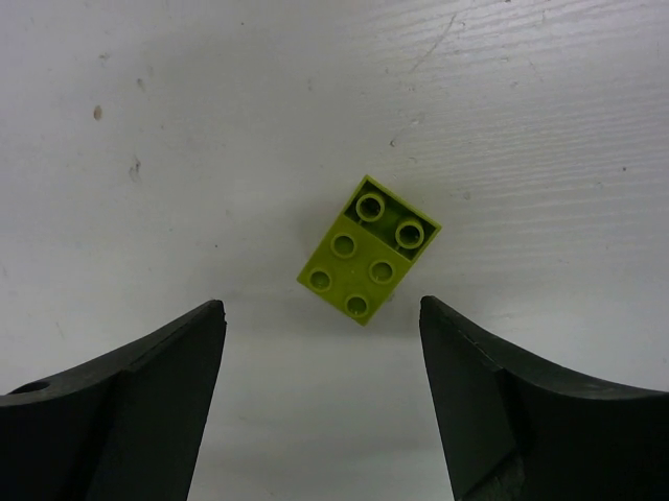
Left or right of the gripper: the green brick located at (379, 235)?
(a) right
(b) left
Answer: a
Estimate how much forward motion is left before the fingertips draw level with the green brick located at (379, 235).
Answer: 17 mm.
